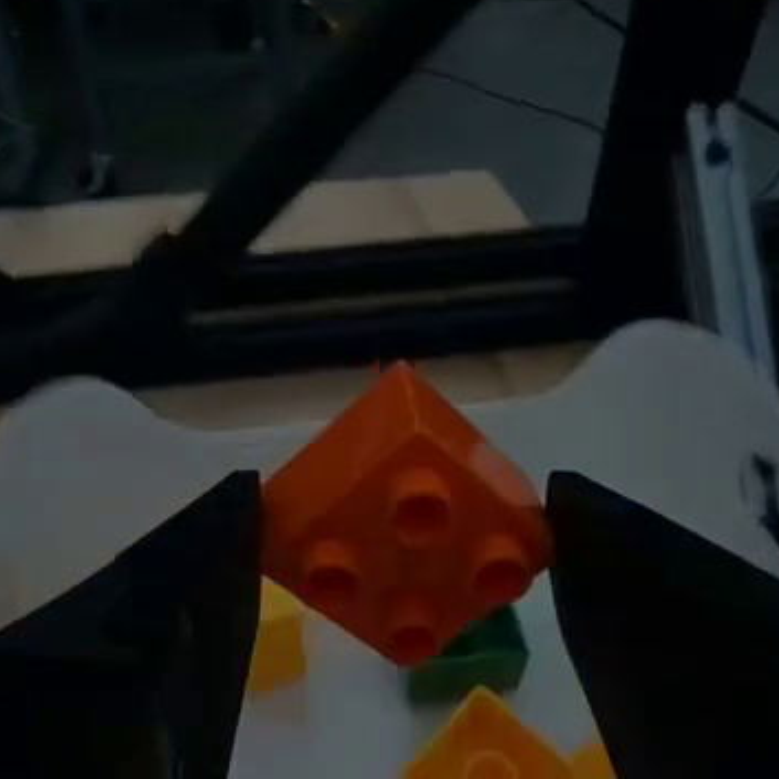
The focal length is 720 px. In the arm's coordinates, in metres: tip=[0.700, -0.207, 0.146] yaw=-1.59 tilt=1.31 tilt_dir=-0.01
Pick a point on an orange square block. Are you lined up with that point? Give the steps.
Orange square block: pixel (404, 532)
Spot straight below the gripper: (415, 513)
Error right in the image ~ -0.003 m
Error up in the image ~ -0.013 m
Image right, in the arm's axes = (cos(yaw), sin(yaw)) = (cos(-1.59), sin(-1.59)) = (-0.019, -1.000)
Image up, in the arm's axes = (-sin(yaw), cos(yaw)) = (1.000, -0.019)
Move = error right * image right + error up * image up = -0.003 * (-0.019, -1.000) + (-0.013) * (1.000, -0.019) = (-0.013, 0.003) m
New position = tip + move = (0.700, -0.207) + (-0.013, 0.003) = (0.687, -0.204) m
Length of the move = sqrt((-0.013)**2 + 0.003**2) = 0.013 m
Lined up (within 0.02 m)? 0.013 < 0.02, so yes
